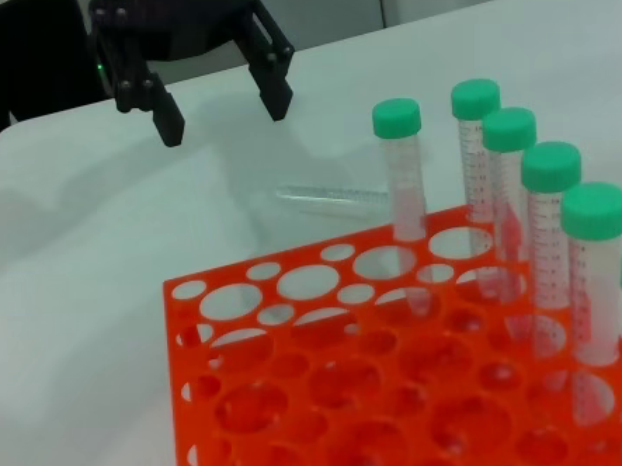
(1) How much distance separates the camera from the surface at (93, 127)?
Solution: Depth: 29.4 in.
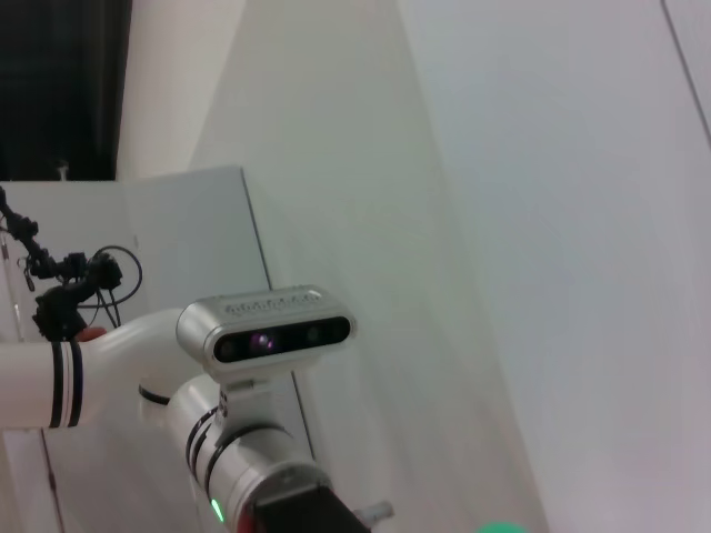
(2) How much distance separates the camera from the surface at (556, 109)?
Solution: Depth: 31.0 in.
